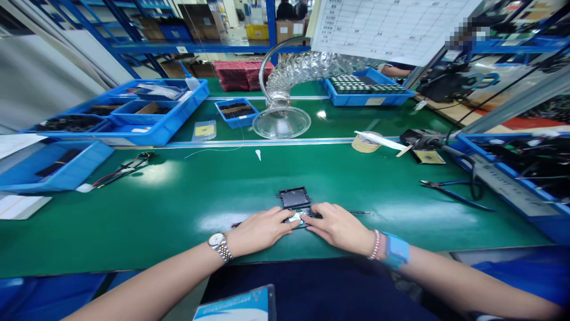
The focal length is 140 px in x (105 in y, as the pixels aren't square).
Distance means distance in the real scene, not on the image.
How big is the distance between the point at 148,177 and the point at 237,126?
1.123ft

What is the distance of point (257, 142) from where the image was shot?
485mm

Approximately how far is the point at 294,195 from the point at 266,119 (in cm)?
33.3

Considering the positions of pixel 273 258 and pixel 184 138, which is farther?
pixel 184 138

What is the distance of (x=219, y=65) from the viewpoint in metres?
0.713

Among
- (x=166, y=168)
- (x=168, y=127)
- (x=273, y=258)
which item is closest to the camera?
(x=273, y=258)

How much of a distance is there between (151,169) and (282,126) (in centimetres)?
44.5

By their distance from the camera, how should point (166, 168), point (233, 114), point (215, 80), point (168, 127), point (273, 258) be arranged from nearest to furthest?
point (273, 258) < point (166, 168) < point (168, 127) < point (233, 114) < point (215, 80)

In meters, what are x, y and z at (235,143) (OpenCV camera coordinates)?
(-0.177, -0.083, 0.472)

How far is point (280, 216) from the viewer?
265 mm

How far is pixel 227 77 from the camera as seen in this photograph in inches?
28.81

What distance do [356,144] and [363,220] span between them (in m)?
0.291

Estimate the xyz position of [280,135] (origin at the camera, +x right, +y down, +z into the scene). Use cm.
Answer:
(-2.3, -12.0, 47.8)

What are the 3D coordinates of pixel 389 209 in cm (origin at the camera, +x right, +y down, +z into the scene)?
(24.8, 15.4, 33.8)

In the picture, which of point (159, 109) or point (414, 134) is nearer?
point (414, 134)

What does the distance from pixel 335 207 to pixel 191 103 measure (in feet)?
2.401

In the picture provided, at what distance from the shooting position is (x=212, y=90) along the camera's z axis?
0.838 m

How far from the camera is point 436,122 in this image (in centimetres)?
74.7

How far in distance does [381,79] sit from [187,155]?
112.6 centimetres

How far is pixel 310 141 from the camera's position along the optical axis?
49.7cm

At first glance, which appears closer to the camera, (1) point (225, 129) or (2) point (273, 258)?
(2) point (273, 258)

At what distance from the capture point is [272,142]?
0.496m

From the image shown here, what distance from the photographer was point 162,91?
57.5cm
